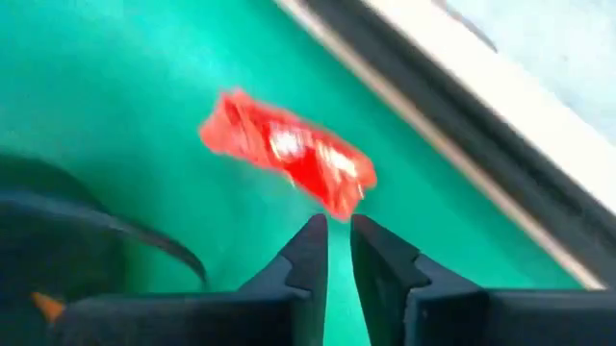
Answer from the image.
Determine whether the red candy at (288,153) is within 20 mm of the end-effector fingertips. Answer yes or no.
no
